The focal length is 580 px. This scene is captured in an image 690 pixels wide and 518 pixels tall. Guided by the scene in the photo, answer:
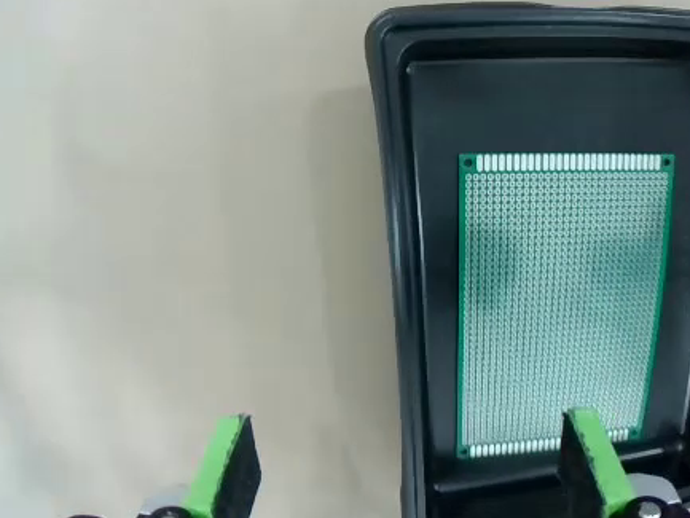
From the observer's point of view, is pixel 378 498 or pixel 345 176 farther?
pixel 378 498

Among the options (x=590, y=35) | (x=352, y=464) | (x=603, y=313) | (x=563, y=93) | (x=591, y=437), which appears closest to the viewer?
(x=591, y=437)

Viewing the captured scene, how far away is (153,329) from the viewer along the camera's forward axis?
207 millimetres

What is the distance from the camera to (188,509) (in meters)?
0.107

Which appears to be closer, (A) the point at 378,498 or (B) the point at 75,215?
(B) the point at 75,215

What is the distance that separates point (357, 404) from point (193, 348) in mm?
65

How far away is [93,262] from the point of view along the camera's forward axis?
0.655ft

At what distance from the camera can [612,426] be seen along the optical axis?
214mm

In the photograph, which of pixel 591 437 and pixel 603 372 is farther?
pixel 603 372

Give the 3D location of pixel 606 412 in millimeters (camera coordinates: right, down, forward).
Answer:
(105, 63, 212)

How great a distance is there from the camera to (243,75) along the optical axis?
0.180 m

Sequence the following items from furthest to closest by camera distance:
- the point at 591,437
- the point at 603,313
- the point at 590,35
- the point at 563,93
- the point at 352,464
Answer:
the point at 352,464 > the point at 603,313 > the point at 563,93 > the point at 590,35 > the point at 591,437

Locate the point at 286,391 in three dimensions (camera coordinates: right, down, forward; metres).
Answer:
(-0.023, 0.050, 0.213)

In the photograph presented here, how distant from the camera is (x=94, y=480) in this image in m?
0.230

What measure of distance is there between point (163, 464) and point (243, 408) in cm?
4.9

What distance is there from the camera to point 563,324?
7.89 inches

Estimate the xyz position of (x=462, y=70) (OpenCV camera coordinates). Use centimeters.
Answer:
(3.7, -6.1, 17.6)

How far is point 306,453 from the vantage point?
0.221 m

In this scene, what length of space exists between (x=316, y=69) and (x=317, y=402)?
0.395ft

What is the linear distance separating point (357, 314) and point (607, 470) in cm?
11.2

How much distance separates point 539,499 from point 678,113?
0.520 ft

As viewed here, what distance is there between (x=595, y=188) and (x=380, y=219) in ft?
0.249

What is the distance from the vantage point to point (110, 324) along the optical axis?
20.7 cm
